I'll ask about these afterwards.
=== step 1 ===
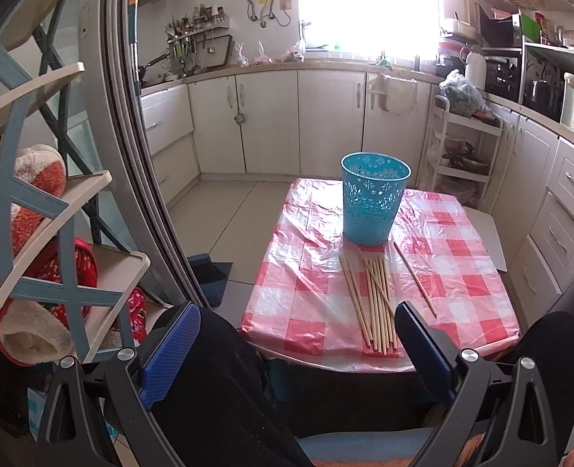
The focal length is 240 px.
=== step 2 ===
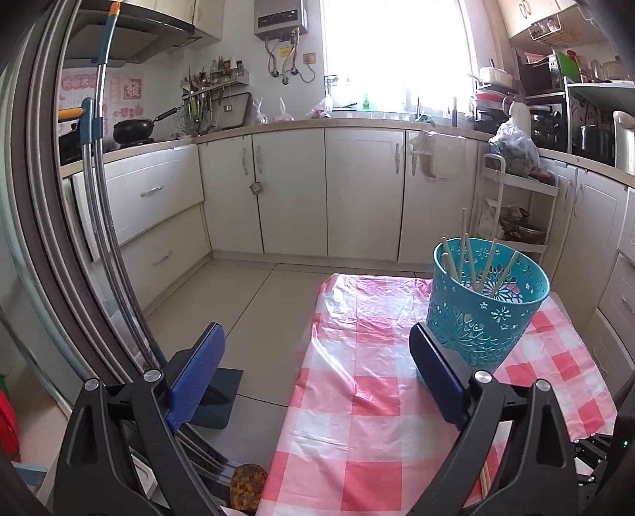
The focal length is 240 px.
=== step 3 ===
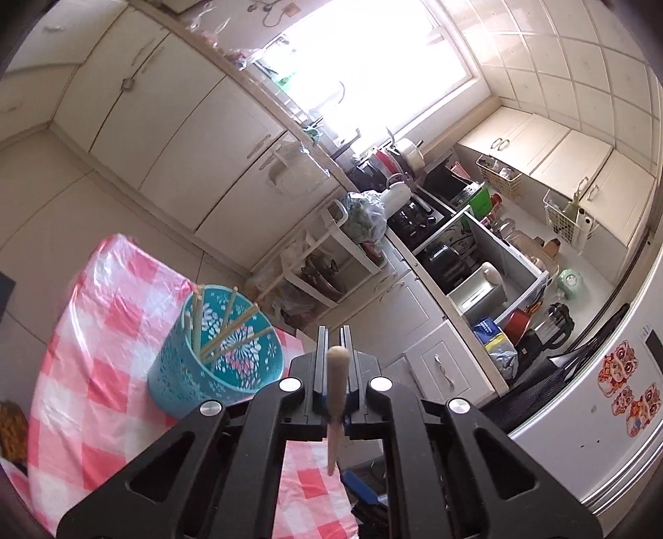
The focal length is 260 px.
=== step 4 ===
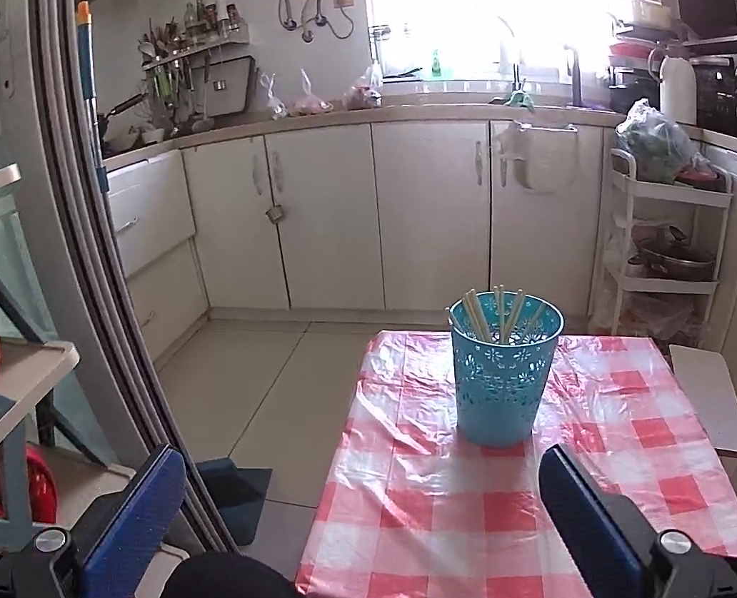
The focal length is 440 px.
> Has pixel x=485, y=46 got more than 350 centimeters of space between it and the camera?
No.
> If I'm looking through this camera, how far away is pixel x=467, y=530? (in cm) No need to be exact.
The camera depth at pixel x=467, y=530 is 40 centimeters.
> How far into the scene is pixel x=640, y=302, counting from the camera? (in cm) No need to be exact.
Along the camera's viewing axis, pixel x=640, y=302 is 120 centimeters out.
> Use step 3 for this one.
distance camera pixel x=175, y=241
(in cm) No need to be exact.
The camera is separated from pixel x=175, y=241 by 108 centimeters.
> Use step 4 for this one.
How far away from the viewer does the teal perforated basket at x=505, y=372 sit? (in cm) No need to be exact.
The z-distance from the camera to the teal perforated basket at x=505, y=372 is 44 centimeters.
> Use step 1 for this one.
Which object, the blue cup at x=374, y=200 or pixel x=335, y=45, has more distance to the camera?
Depth comparison of the blue cup at x=374, y=200 and pixel x=335, y=45: the farther is pixel x=335, y=45.
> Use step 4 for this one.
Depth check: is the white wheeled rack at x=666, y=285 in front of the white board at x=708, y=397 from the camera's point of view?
No.
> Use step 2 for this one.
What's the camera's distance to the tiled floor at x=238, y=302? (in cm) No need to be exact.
The distance from the camera to the tiled floor at x=238, y=302 is 110 centimeters.
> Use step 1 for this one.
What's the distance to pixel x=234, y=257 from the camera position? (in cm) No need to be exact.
Seen from the camera, pixel x=234, y=257 lies at a depth of 108 centimeters.
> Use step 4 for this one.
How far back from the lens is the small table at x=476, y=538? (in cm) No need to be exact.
From the lens, the small table at x=476, y=538 is about 39 centimeters away.
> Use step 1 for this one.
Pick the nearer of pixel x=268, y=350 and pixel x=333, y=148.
Of pixel x=268, y=350 and pixel x=333, y=148, the shallower in depth is pixel x=268, y=350.
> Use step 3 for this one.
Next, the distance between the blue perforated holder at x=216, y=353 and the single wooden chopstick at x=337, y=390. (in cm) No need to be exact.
The single wooden chopstick at x=337, y=390 lies at a distance from the blue perforated holder at x=216, y=353 of about 25 centimeters.
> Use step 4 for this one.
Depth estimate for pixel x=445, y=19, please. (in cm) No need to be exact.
The estimated depth of pixel x=445, y=19 from the camera is 160 centimeters.
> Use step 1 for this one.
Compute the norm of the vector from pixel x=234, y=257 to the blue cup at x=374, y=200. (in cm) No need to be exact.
As the crow flies, pixel x=234, y=257 to the blue cup at x=374, y=200 is 81 centimeters.
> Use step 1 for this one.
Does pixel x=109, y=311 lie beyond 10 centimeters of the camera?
Yes.
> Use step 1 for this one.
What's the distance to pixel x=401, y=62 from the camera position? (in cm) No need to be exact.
Relative to the camera, pixel x=401, y=62 sits at a depth of 130 centimeters.
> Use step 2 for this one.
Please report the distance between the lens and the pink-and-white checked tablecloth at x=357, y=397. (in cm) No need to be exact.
In camera coordinates, the pink-and-white checked tablecloth at x=357, y=397 has a depth of 24 centimeters.
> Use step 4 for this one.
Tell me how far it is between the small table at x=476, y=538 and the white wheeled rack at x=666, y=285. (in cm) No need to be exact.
Measured point to point, the small table at x=476, y=538 and the white wheeled rack at x=666, y=285 are 106 centimeters apart.
